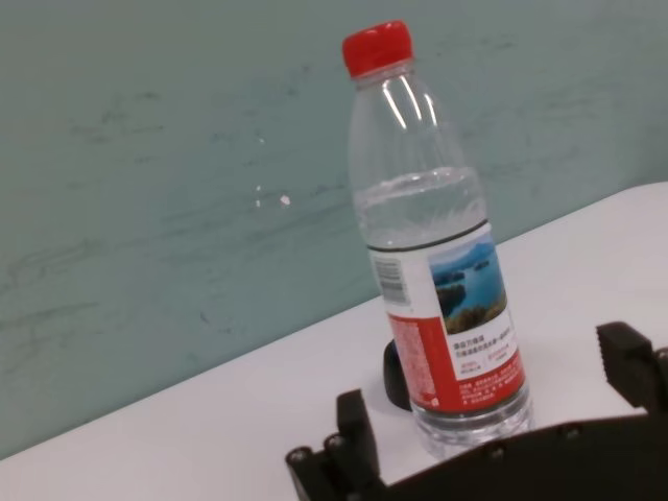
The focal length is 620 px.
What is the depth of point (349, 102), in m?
0.599
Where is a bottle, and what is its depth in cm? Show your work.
Pixel: (419, 197)
Endpoints: (370, 253), (486, 219)
Size in the image = √((486 − 370)² + (253 − 219)²) = 121 px
Actual size ≈ 5.8 cm
Distance = focal length × actual size ÷ size in the image = 620 × 5.8 ÷ 121 = 29.7 cm
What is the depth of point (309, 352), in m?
0.545
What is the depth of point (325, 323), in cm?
60.4
